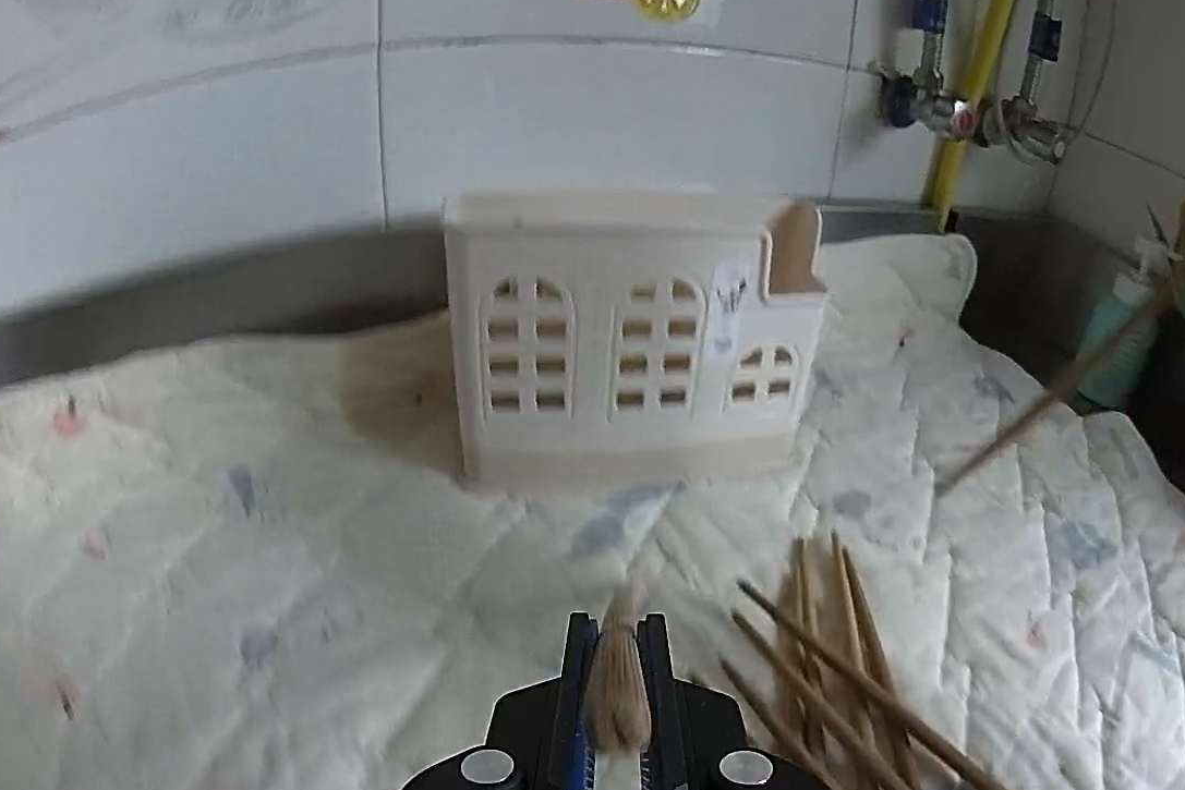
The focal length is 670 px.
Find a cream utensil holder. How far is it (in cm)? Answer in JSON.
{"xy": [631, 344], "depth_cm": 31.1}
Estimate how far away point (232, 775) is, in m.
0.203
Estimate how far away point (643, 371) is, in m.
0.321
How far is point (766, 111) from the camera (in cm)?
41.9
